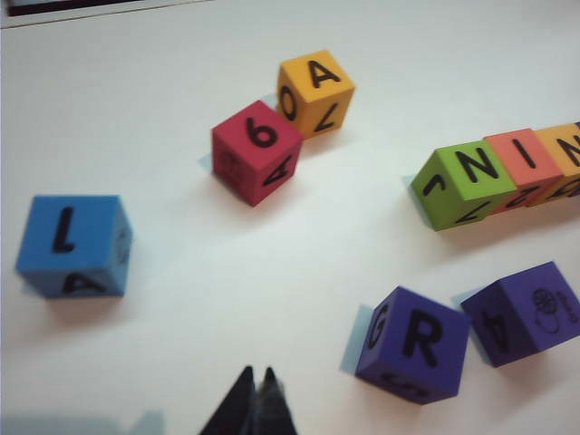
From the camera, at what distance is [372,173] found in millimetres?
376

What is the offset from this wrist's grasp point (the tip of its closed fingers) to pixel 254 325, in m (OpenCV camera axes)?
(-0.022, 0.038, 0.196)

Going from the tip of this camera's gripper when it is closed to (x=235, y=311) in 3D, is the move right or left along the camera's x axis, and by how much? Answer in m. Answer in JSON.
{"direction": "left", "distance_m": 0.035}

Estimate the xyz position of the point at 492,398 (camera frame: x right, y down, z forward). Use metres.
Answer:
(0.138, 0.127, 0.292)

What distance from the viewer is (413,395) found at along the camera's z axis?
0.27m

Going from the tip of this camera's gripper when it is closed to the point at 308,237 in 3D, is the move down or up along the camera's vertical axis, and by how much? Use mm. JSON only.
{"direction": "up", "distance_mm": 22}

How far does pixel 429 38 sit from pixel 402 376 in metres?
0.40

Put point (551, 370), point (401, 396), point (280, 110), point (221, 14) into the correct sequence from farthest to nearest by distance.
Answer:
point (221, 14) > point (280, 110) > point (551, 370) > point (401, 396)

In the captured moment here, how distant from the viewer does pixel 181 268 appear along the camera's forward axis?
0.996 feet

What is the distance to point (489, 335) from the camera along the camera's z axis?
0.30 metres

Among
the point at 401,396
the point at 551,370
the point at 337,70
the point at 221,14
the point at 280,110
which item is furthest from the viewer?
the point at 221,14

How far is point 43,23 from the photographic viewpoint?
407mm

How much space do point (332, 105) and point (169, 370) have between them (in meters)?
0.25

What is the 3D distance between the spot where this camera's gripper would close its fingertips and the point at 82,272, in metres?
0.19

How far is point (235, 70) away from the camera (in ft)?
1.36

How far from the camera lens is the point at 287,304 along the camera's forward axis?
303mm

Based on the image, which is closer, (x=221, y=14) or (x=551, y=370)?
(x=551, y=370)

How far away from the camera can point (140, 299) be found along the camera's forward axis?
288 mm

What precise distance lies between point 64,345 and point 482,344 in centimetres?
29.2

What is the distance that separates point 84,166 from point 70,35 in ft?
0.53

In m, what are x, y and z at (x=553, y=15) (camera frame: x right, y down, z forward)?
(0.346, -0.275, 0.557)

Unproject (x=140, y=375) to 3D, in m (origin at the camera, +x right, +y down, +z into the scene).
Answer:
(-0.101, 0.100, 0.265)

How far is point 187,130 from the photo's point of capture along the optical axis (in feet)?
1.21

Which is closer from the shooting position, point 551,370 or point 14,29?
point 551,370

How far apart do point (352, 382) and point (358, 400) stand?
0.037 feet

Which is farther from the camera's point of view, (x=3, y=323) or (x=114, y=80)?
(x=114, y=80)
